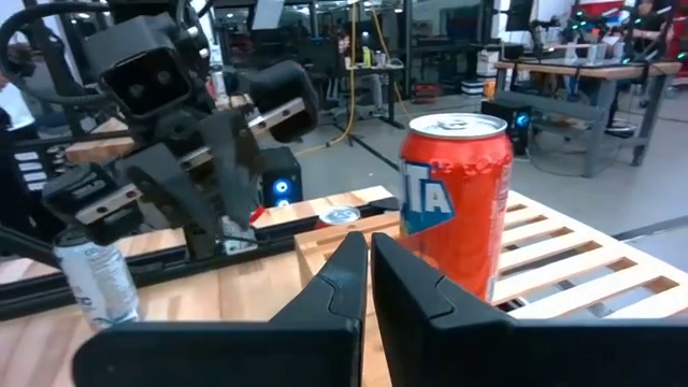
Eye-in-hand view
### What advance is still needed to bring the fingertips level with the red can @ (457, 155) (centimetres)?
about 8.5 cm

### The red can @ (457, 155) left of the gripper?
no

